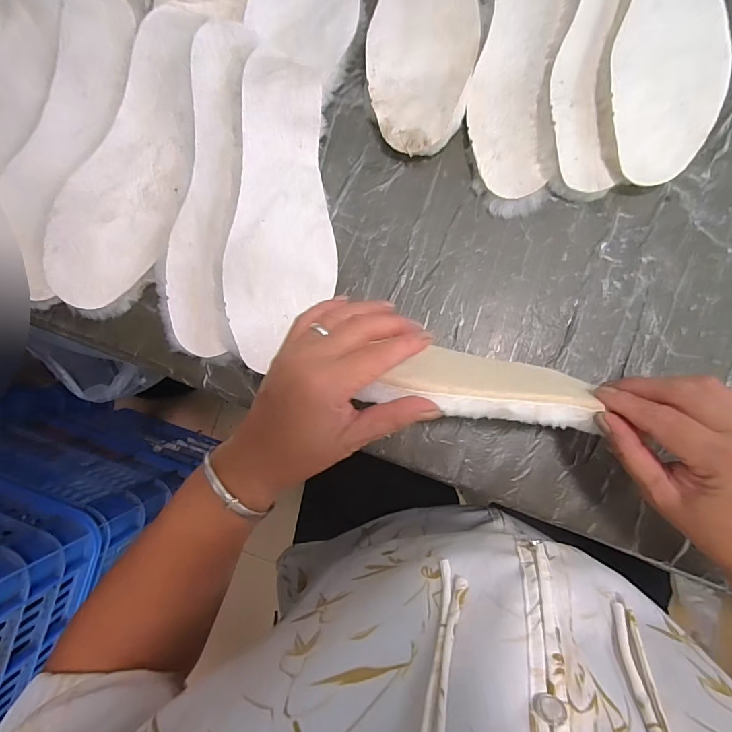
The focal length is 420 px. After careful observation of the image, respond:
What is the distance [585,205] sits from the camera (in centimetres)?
36.4

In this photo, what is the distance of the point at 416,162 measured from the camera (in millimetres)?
378

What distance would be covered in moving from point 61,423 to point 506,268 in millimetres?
956

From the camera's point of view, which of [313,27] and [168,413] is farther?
[168,413]

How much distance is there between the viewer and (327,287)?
0.360 m

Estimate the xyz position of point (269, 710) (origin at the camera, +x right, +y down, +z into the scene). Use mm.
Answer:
(-42, 148, 177)

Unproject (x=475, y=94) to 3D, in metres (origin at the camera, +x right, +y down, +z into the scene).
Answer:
(0.091, -0.227, 0.361)

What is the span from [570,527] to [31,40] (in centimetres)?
62.8

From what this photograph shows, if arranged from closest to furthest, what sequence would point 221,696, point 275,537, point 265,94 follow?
point 221,696, point 265,94, point 275,537

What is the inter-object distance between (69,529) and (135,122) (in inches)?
20.08

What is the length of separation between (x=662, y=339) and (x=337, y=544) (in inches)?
13.22

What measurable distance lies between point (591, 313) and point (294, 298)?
24.8 centimetres

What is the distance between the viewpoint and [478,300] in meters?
0.367

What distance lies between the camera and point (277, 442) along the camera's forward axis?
0.829 feet

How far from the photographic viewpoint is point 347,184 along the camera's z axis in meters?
0.381

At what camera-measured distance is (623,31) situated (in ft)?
1.109

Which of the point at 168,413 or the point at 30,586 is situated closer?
the point at 30,586

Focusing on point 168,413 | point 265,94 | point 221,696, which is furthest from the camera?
point 168,413

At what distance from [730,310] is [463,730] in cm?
36.0

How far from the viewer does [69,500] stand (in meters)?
0.607

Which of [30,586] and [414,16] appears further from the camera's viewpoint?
[30,586]

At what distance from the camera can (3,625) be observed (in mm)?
458

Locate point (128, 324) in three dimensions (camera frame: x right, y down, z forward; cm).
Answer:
(-21.7, -3.7, 38.0)
